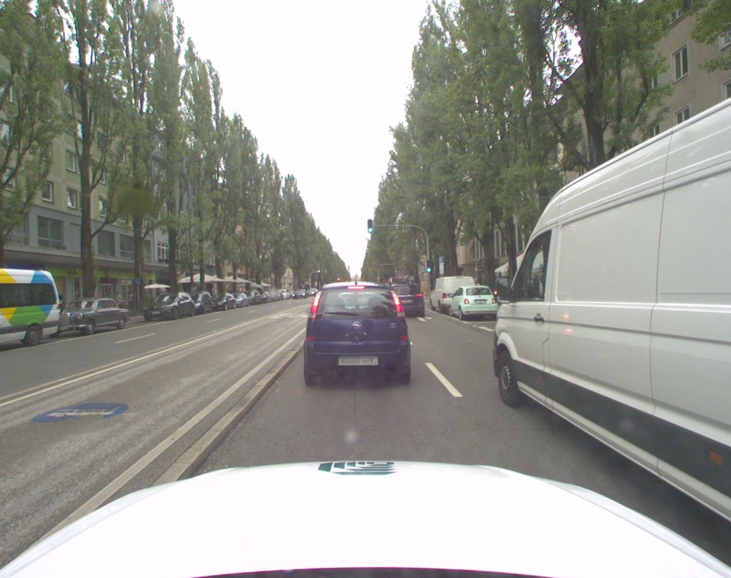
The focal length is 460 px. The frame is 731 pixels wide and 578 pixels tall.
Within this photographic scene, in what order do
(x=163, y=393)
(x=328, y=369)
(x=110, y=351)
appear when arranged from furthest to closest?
(x=110, y=351), (x=328, y=369), (x=163, y=393)

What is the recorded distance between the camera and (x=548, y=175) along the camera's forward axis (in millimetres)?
17071

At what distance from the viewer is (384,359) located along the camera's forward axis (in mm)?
6882

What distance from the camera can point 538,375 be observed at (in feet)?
15.9

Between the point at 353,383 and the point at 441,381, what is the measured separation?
1484 millimetres

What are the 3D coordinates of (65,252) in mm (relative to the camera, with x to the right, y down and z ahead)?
(-20840, -2537, 31570)

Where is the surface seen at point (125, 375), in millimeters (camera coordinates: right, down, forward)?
(-4158, 1477, 7946)

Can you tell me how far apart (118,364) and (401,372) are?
5.90 meters

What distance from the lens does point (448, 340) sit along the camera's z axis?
13.0 meters

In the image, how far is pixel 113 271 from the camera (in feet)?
134

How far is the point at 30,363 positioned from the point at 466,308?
15200 mm

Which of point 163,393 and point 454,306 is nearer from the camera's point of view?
point 163,393

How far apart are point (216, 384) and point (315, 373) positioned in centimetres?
150

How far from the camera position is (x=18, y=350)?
46.4 ft

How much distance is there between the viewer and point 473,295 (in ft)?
65.4

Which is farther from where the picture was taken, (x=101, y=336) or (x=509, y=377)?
(x=101, y=336)

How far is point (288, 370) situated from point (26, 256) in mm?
28816

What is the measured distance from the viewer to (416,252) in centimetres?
6450

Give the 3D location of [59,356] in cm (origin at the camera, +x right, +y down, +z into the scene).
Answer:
(-816, 176, 1214)

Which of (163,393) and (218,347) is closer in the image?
(163,393)

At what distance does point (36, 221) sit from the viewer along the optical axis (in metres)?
31.4

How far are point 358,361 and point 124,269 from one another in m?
42.8

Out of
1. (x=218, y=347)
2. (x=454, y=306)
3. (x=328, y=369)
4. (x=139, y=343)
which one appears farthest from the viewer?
(x=454, y=306)
